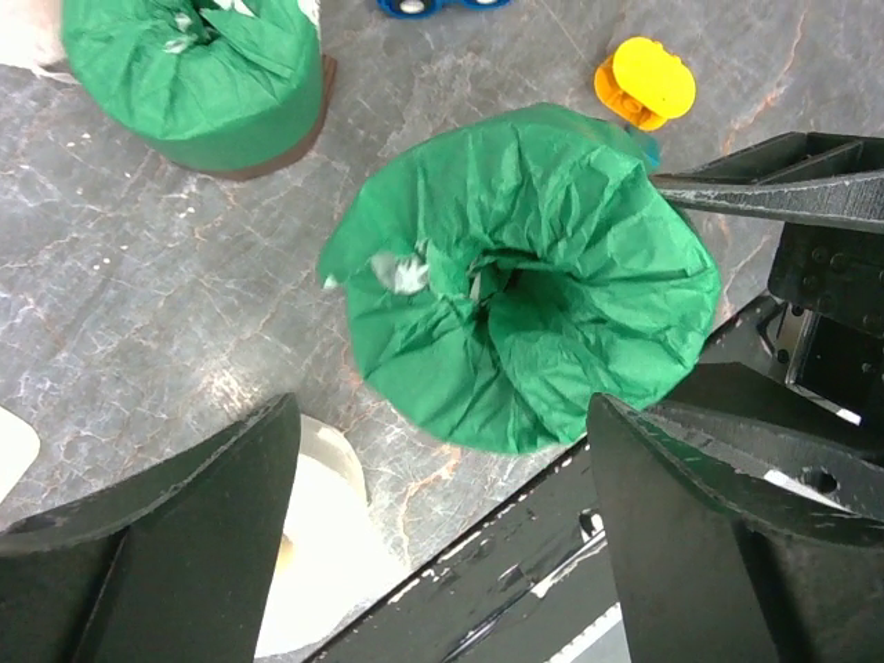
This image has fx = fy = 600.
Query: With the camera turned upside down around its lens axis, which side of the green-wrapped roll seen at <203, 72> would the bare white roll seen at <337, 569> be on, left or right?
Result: left
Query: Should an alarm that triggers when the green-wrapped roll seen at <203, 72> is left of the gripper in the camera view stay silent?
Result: no
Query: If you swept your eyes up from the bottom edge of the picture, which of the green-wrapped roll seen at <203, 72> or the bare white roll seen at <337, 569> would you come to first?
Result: the bare white roll
